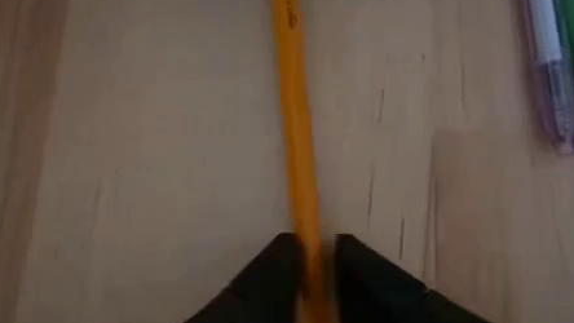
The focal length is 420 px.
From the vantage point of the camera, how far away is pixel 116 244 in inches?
4.40

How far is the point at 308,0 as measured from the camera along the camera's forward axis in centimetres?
12.6

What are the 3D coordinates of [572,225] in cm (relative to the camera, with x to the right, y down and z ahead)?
(7.7, 1.7, 11.2)

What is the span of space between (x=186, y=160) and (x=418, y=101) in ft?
0.220

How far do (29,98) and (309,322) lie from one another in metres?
0.101

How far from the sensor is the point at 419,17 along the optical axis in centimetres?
12.5

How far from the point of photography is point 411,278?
0.256 ft

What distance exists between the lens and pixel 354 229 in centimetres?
11.0

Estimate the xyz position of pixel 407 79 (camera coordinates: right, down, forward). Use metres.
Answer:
(0.034, -0.023, 0.121)

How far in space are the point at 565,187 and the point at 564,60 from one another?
35mm

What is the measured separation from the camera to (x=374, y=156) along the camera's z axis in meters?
0.115

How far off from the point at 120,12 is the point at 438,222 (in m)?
0.110

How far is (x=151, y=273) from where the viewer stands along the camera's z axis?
0.110m

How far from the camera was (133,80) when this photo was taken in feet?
0.400
